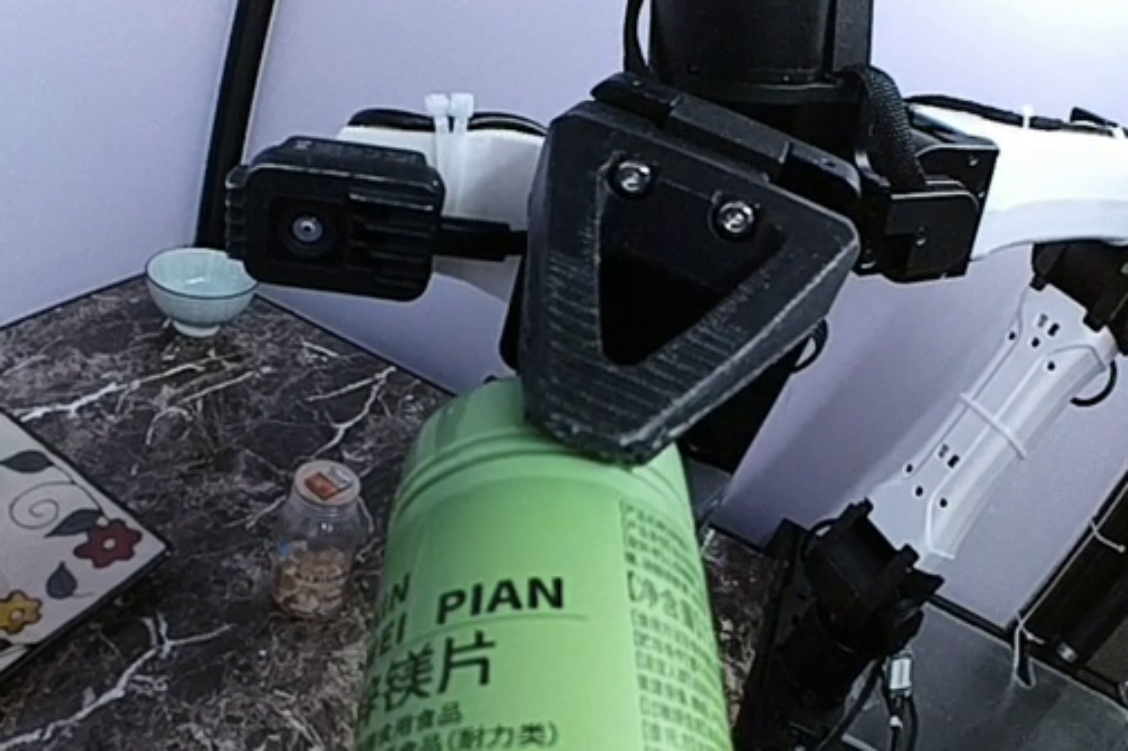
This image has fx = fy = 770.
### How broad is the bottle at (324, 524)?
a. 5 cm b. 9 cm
a

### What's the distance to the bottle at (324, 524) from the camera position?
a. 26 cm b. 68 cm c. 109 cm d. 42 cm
d

